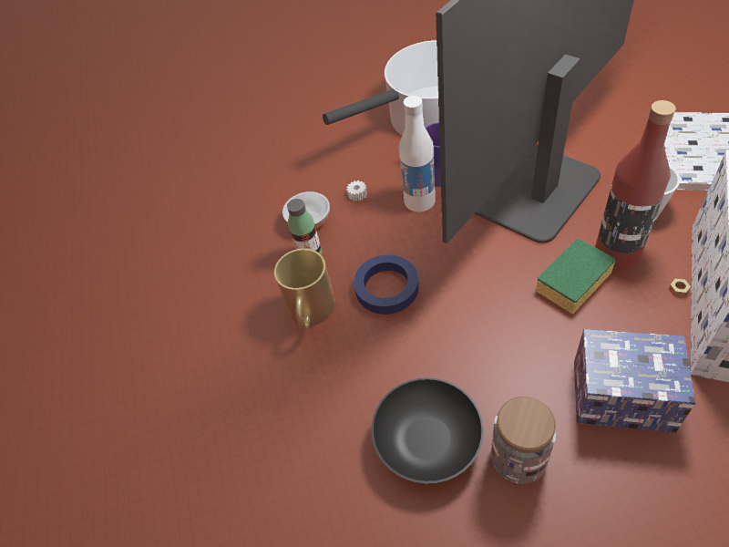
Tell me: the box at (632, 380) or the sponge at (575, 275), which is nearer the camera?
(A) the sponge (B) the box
B

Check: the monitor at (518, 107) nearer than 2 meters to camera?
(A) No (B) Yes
B

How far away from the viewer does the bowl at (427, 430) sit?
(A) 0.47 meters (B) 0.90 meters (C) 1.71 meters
B

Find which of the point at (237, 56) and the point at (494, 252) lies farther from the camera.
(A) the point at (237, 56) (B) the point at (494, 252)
A

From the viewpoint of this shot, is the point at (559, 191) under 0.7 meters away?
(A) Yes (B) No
B

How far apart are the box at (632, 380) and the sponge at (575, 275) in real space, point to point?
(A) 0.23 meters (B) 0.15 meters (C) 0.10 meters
A

